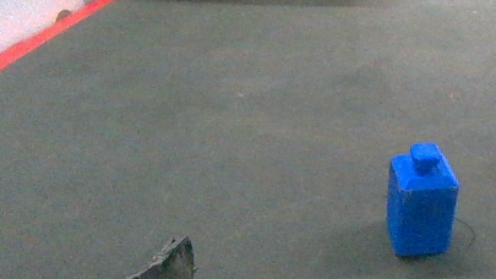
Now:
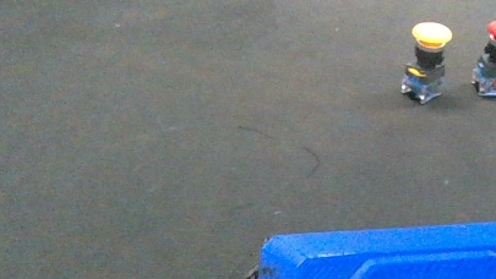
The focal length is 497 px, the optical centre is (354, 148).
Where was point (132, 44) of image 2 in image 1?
[259, 113]
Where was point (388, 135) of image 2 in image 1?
out of view
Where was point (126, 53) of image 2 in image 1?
[255, 121]
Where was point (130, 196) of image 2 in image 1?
[294, 268]
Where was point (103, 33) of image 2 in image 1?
[229, 102]
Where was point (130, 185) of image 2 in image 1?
[291, 256]
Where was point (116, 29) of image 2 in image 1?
[240, 99]
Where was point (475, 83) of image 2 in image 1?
out of view
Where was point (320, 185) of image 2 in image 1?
[482, 257]
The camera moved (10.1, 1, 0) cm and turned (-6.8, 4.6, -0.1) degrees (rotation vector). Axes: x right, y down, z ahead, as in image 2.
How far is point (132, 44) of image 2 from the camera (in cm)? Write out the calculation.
Same point in image 1: (259, 113)
Lens distortion: small
With the camera's turn undone = (259, 113) rotated by (6.8, -4.6, 0.1) degrees = (215, 51)
Shift in x = 215 − 132 = 83 px
Pixels from centre = 215 − 354 = -139 px
Depth = (focal length × move right − pixels from centre × move ahead) ÷ shift = (497 × 10.1 − (-139) × 0) ÷ 83 = (5019.7 − 0) ÷ 83 = 5019.7 ÷ 83 = 60.5 cm
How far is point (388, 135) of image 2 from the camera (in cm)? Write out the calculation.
Same point in image 1: out of view, so can't triangulate
Depth by eye ≈ 48.9 cm
